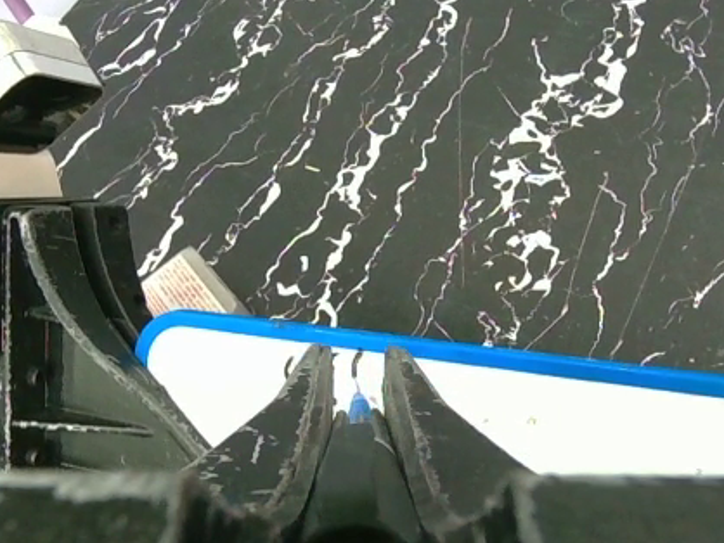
Does the spot at (160, 310) lie farther from the camera than the spot at (25, 301)?
Yes.
Is the spot at (291, 388) in front of the spot at (44, 287), as seen from the camera?
Yes.
What is the distance between the spot at (499, 372) and the spot at (160, 310), measured point to point? Tell me briefly.
Looks like 26 centimeters.
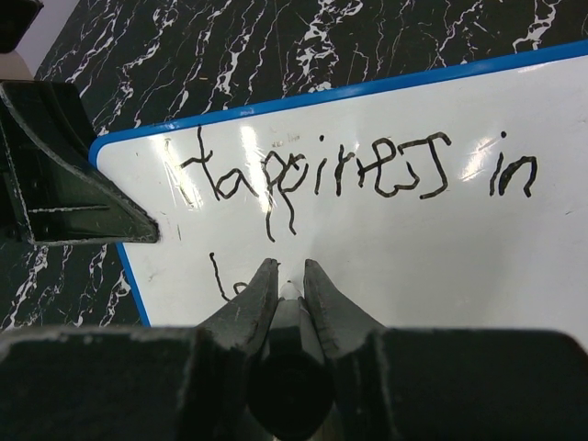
Does the spot at (10, 192) lie farther from the camera than the spot at (356, 89)?
Yes.
Is the spot at (130, 272) in front of the spot at (561, 28), as seen from the camera?
Yes.
What is the distance between the spot at (561, 28) and the spot at (356, 89), measured point to point? Tell me briefly.
Looks like 27 centimeters.
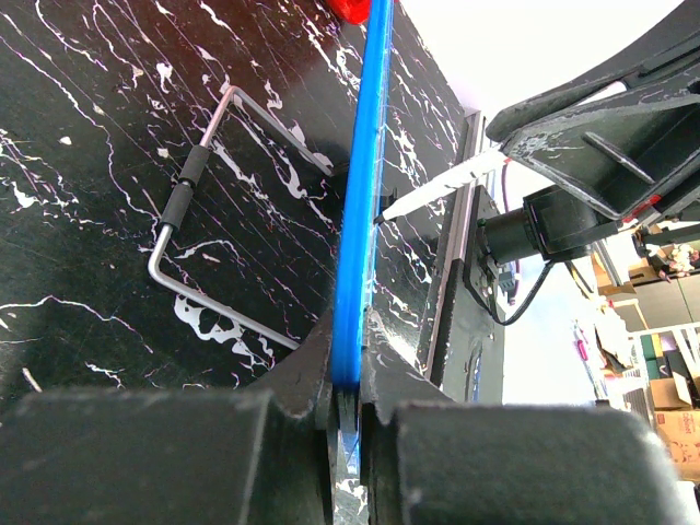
Does the spot at (452, 73) lie farther from the camera than the spot at (539, 139)?
Yes.
Is the spot at (587, 20) in front of the spot at (77, 89), as seen from the camera?
No.
What is the distance between the spot at (288, 167) and the spot at (587, 20), measured point to point? Tell me briefly.
Looks like 57 centimeters.
